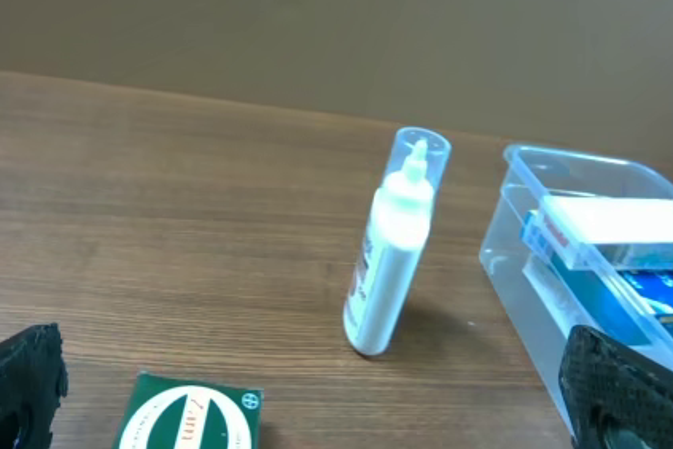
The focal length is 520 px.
the green pack located at (190, 416) vertical offset from gripper line, gripper frame (inches; use signs: + is up): -5.1
left or right from the gripper to the green pack located at (190, 416): left
the white bottle located at (416, 167) left or right of hand: right
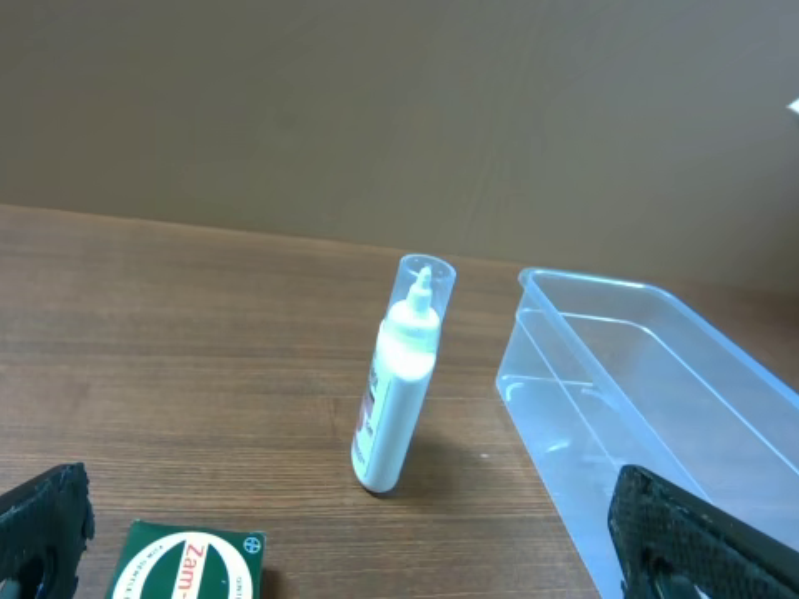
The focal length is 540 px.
the green pack located at (183, 563) vertical offset from gripper line, gripper frame (inches; positive means up): -5.0
left or right from the gripper to the green pack located at (183, 563): left
the white bottle located at (410, 330) left or right of hand: right
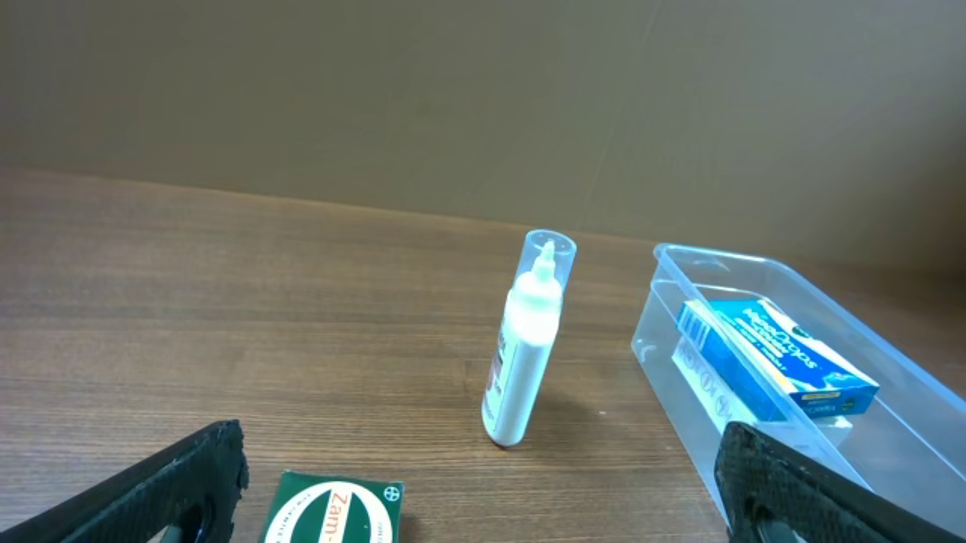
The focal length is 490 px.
the green pack located at (329, 510) vertical offset from gripper line, gripper frame (inches; use signs: + is up): -5.0
left or right from the gripper to the green pack located at (329, 510): left
the blue box located at (823, 383) left or right of hand: right
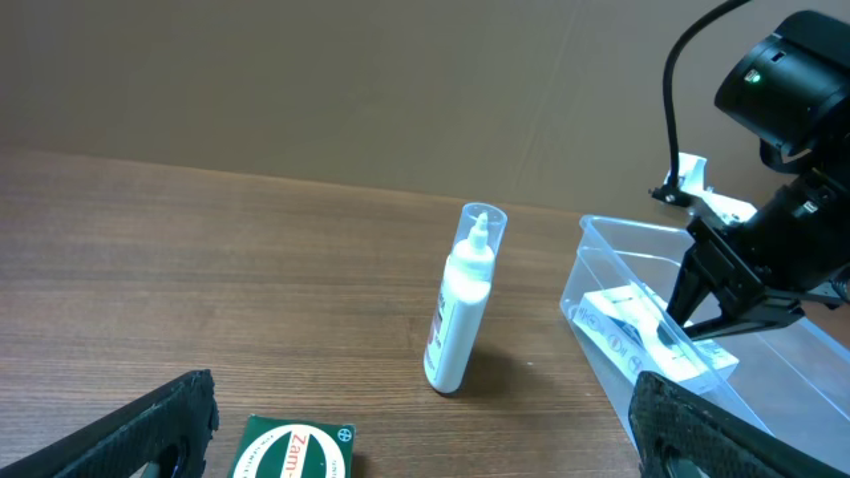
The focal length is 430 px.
the container located at (784, 392) vertical offset from gripper line, gripper frame (inches; positive means up): -6.2
left or right from the gripper to the white bottle located at (470, 263): right
the container located at (784, 392) left or right of hand: right
